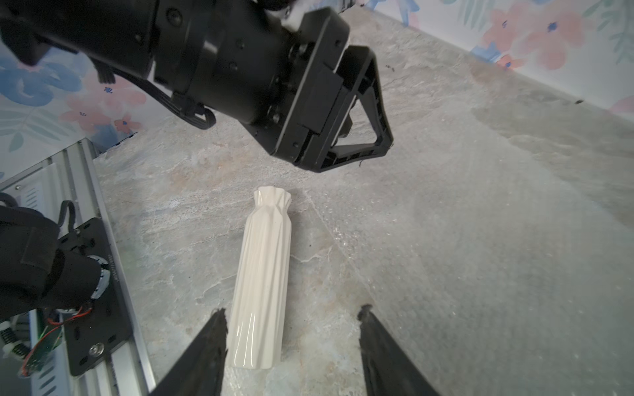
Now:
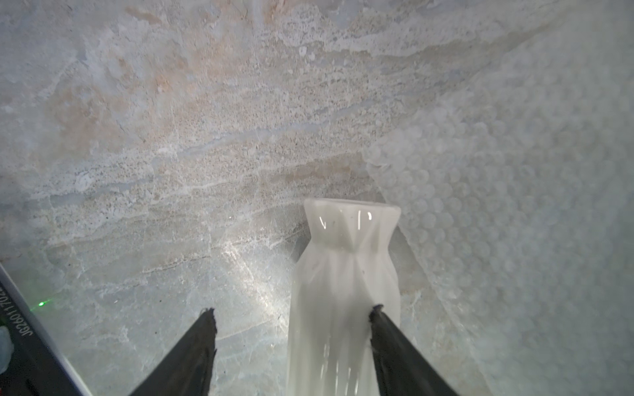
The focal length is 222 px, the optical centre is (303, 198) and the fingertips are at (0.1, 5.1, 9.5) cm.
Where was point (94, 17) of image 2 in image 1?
[199, 145]
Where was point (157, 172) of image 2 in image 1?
[210, 198]
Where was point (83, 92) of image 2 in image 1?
[186, 169]
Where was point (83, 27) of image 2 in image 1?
[193, 148]
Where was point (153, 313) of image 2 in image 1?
[191, 266]
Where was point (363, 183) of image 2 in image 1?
[303, 199]
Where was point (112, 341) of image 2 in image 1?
[162, 284]
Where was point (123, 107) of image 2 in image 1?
[201, 174]
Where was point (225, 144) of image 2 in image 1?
[243, 186]
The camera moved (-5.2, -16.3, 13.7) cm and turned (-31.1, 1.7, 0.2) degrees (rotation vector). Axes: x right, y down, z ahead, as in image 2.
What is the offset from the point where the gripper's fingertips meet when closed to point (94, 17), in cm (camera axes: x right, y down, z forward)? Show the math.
Same point in image 1: (199, 145)
Lens distortion: small, but non-square pixels can throw off triangulation
Estimated depth ≈ 16.1 cm
Right of the camera ≈ -15.2 cm
Down from the camera ≈ -12.3 cm
From the fingertips = (right, down, depth) - fingertips = (-15.2, -12.3, 16.1) - (0.1, 5.1, 9.5) = (-15.3, -17.4, 6.6) cm
Between the fingers? no
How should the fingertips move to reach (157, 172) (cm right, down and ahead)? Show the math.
Same point in image 1: (210, 198)
Lens distortion: small
With the camera's turn undone = (210, 198) rotated by (31.1, -1.7, -0.2) degrees = (185, 63)
Disparity in y = 63 - 172 = -109 px
Pixels from centre = 63 - 198 = -135 px
Depth = (focal length · move down - pixels from centre · move ahead) / disparity = (222 · (-16.3) - (-135) · 13.7) / (-109) = (-3618.6 - (-1849.5)) / (-109) = -1769.1 / (-109) = 16.2 cm
Right of the camera = (x - centre x) · depth / focal length = (157 - 303) · 16.2 / 222 = -10.7 cm
Down from the camera = (y - centre y) · depth / focal length = (172 - 198) · 16.2 / 222 = -1.9 cm
From the fingertips = (right, down, depth) - fingertips = (-10.7, -1.9, 16.2) - (0.1, 5.1, 9.5) = (-10.8, -7.0, 6.7) cm
Between the fingers? no
